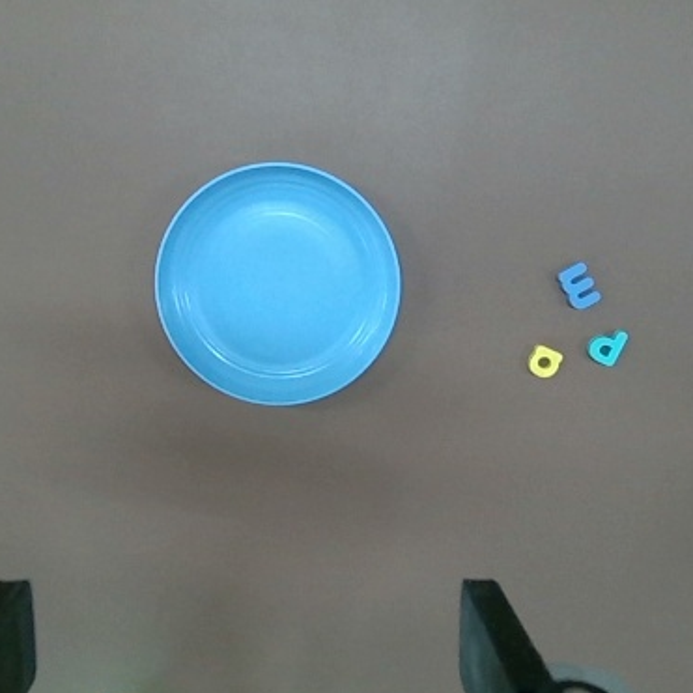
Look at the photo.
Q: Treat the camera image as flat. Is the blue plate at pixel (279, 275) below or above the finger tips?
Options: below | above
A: above
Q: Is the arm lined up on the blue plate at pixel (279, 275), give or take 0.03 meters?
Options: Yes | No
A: No
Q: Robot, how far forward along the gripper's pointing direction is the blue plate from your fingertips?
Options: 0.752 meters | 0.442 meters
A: 0.442 meters
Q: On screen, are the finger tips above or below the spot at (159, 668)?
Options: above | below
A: above
